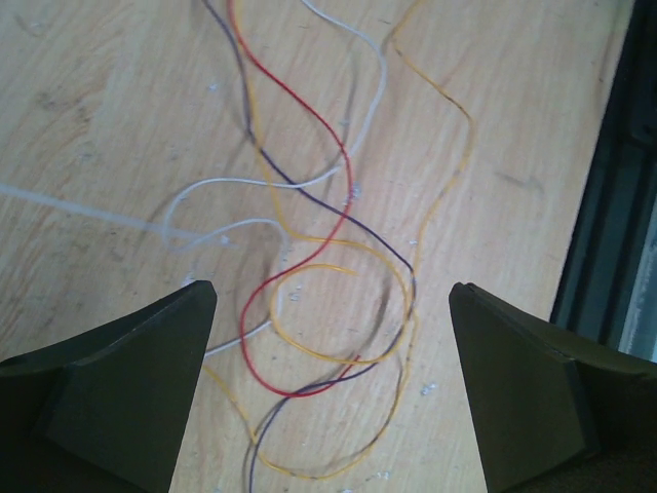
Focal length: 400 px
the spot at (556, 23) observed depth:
289 mm.
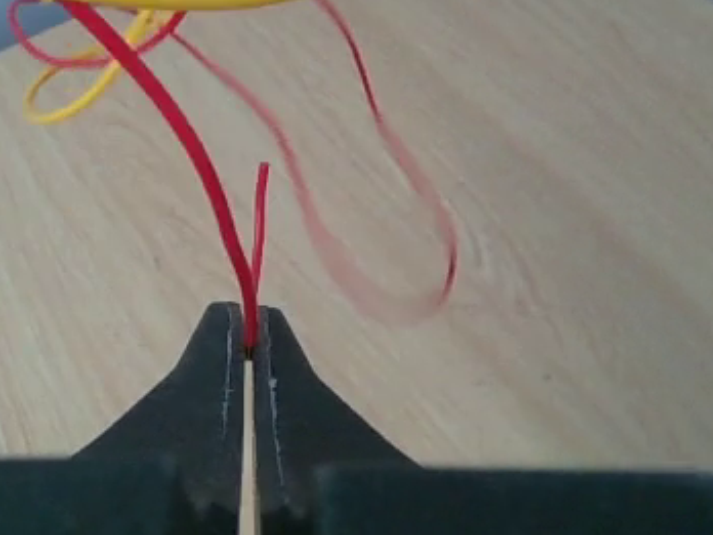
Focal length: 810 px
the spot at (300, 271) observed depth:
423 mm.
